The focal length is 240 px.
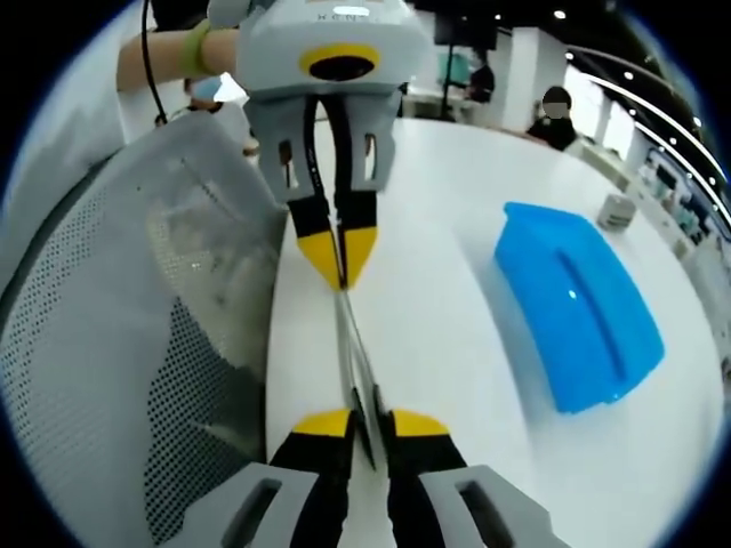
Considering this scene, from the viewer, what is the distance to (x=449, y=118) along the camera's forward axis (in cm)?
165.9

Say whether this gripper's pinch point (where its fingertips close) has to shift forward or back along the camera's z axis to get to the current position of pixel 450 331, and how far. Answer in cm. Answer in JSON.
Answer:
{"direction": "forward", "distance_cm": 3.0}

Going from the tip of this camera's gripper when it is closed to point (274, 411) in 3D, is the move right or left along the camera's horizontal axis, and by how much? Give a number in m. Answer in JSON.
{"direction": "left", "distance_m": 0.059}

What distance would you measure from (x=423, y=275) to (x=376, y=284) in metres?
0.038

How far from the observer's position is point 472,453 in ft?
0.345

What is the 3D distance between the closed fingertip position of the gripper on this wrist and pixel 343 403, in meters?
0.019

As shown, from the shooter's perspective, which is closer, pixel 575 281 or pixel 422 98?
pixel 575 281

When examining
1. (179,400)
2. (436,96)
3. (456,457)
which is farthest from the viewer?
(436,96)

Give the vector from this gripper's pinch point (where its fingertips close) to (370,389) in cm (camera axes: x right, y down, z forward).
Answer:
(-0.3, -0.5, 0.6)

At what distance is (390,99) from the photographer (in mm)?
101

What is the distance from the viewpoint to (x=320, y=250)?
0.468 ft

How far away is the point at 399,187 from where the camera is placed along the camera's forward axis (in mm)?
276

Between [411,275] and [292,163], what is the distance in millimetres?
119

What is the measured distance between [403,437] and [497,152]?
1.866ft

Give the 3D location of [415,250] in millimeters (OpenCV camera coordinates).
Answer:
(40, -35, 204)

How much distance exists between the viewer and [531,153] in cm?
47.2

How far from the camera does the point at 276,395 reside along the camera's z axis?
128 mm

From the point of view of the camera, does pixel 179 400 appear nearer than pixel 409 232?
Yes

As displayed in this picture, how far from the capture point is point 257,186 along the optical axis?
215mm

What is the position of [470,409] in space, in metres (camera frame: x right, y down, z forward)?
(0.060, 0.070, 0.122)

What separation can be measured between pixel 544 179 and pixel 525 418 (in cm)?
45.9

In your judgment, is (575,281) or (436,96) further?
(436,96)

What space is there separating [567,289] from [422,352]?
0.336ft

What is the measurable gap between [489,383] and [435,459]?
3.47 inches

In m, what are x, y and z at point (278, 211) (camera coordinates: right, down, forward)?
(-0.098, -0.086, 0.238)

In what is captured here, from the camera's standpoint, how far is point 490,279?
0.185 meters

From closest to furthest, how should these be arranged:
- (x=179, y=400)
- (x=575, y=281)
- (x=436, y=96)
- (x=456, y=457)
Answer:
1. (x=456, y=457)
2. (x=179, y=400)
3. (x=575, y=281)
4. (x=436, y=96)
